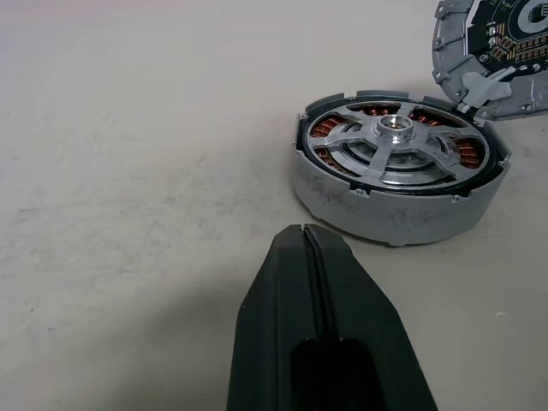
Depth reading at the spoked rotor at (396, 148)? A rough figure will do.
Answer: 14 centimeters.
Would you say the motor housing at (390, 201) or the lid at (492, 47) is farther from the camera?
Answer: The lid.
camera to the surface at (199, 175) distance pls
A rough figure will do.
Answer: 17 centimeters.
Tell me how far into the scene the surface at (49, 282) sits, measured from the camera. A rough figure will do.
Answer: 13 centimeters.
